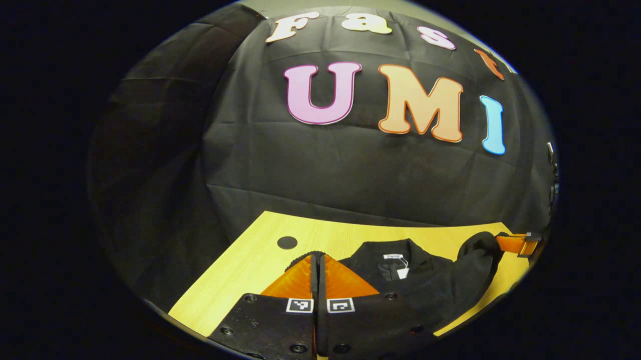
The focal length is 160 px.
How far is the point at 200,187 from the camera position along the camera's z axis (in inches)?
23.44

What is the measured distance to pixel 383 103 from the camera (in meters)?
0.44

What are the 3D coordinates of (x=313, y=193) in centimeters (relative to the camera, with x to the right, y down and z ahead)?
(-2.6, 5.0, 60.2)

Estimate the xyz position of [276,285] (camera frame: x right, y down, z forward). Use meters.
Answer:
(-0.029, 0.077, 0.080)

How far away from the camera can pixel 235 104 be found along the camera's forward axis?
550 mm

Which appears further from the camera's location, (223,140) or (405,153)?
(223,140)

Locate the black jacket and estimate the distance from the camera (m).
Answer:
(420, 280), 0.213 m

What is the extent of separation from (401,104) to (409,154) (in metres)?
0.20

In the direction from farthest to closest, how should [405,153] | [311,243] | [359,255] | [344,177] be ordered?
[344,177], [405,153], [311,243], [359,255]

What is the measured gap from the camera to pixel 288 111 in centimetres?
54.0

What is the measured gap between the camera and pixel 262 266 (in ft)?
0.88

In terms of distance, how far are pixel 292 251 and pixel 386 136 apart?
476mm

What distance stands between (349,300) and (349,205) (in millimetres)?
531

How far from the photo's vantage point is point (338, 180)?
0.57 metres

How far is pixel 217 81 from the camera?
46.3 centimetres

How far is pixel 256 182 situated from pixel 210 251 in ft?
1.69

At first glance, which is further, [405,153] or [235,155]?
[235,155]

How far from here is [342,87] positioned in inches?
17.84
